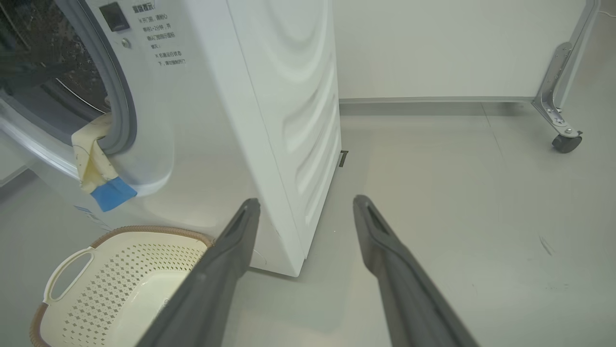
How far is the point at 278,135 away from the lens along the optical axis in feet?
1.071

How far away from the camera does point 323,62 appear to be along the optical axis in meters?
0.475

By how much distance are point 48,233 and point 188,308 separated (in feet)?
3.401

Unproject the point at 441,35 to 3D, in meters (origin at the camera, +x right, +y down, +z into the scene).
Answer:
(0.396, -0.409, 0.695)

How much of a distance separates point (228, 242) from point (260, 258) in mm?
394

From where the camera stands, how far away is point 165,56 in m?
0.199

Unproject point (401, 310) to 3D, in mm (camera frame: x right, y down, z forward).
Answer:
(25, 38, 64)

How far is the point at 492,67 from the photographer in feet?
2.363

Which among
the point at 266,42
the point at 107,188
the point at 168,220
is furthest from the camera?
the point at 168,220

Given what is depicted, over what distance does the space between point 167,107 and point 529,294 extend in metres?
0.638

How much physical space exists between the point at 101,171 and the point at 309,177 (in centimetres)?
35.6

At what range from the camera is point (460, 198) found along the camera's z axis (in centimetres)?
59.1

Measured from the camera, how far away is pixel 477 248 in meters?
0.491

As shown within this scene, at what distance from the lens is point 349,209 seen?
2.009ft

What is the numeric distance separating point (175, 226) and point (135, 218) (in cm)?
11.6

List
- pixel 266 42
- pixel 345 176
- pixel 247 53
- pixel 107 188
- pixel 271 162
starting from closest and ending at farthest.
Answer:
pixel 247 53 → pixel 266 42 → pixel 271 162 → pixel 107 188 → pixel 345 176

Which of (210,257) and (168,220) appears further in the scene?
(168,220)

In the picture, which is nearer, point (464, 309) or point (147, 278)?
point (464, 309)

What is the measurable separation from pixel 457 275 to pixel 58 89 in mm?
833

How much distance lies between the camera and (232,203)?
1.101 ft

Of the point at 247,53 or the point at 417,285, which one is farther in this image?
the point at 247,53

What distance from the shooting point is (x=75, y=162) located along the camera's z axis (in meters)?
0.437

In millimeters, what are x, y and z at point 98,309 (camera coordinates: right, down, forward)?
(-429, 278, 460)
